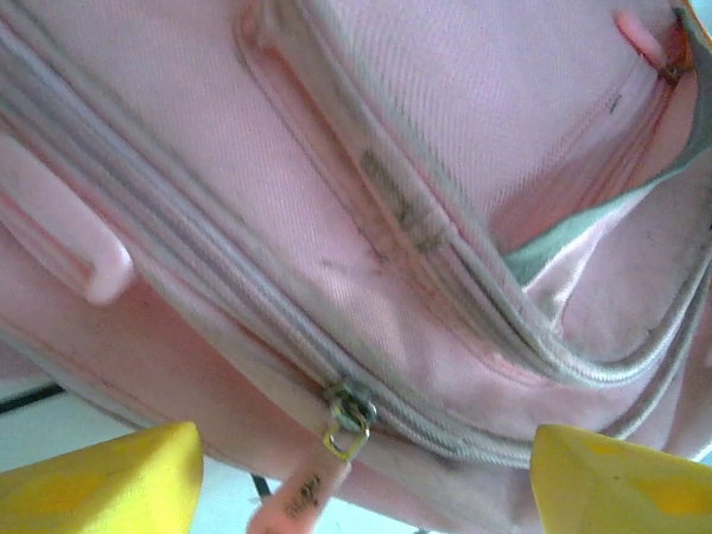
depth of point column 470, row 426 Looks like 4.4 inches.
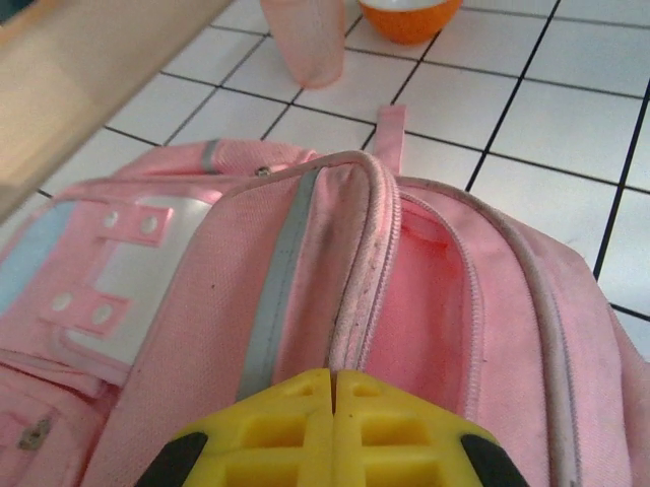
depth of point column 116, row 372 Looks like 7.7 inches.
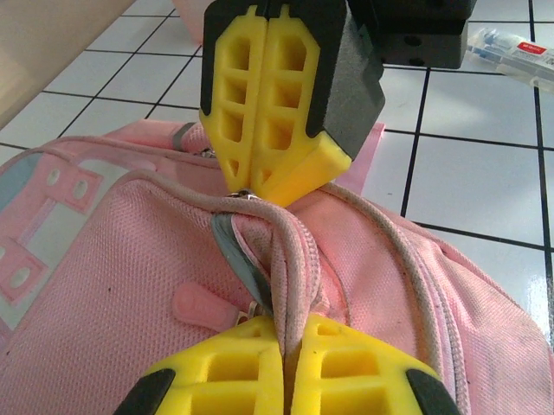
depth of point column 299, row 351 Looks like 2.8 inches.
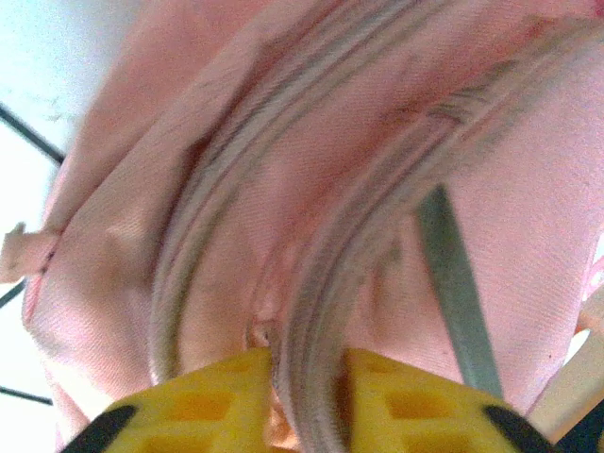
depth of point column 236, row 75 Looks like 4.1 inches.
